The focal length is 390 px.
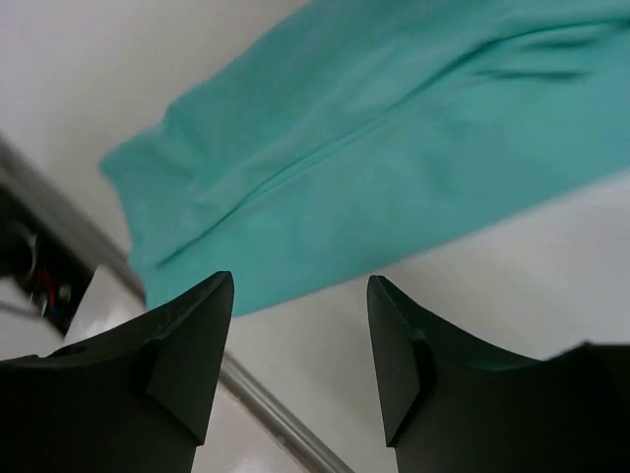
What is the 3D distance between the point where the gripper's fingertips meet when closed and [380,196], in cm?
17.6

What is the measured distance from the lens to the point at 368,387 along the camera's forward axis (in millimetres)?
331

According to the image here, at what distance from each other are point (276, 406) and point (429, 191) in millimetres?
245

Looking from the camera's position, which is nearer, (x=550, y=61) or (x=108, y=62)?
(x=550, y=61)

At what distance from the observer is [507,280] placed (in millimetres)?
281

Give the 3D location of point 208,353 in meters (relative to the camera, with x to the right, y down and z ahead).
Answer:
(-0.033, 0.035, 0.118)

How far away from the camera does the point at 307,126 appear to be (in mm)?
322

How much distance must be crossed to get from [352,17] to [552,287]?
0.250 meters

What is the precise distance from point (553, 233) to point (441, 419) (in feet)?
0.819

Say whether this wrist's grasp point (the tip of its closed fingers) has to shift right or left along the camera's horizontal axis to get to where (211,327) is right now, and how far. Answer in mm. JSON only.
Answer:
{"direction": "left", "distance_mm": 27}

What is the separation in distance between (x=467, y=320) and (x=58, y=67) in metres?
0.492

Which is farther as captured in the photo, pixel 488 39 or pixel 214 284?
pixel 488 39

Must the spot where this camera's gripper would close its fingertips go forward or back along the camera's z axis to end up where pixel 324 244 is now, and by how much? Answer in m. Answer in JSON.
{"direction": "forward", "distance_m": 0.181}

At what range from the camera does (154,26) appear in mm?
367

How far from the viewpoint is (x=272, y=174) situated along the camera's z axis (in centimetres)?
34.0

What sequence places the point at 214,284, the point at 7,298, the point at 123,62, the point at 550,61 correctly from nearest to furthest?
the point at 214,284
the point at 550,61
the point at 123,62
the point at 7,298

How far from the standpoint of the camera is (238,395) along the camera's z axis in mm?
384

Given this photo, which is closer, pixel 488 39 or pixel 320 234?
pixel 488 39

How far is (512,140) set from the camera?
0.879ft

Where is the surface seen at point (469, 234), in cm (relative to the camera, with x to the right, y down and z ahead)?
(11.4, -0.5, 28.7)

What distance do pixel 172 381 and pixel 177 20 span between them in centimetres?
37.2

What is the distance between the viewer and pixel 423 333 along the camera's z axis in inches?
3.48

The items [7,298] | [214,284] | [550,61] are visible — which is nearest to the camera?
[214,284]

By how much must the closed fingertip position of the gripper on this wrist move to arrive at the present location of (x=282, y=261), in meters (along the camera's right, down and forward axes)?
(-0.024, 0.002, 0.197)

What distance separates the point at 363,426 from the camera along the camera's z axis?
0.336 m

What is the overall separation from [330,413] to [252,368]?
3.37 inches

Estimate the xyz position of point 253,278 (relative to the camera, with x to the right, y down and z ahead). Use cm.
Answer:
(-5.9, 3.5, 36.0)
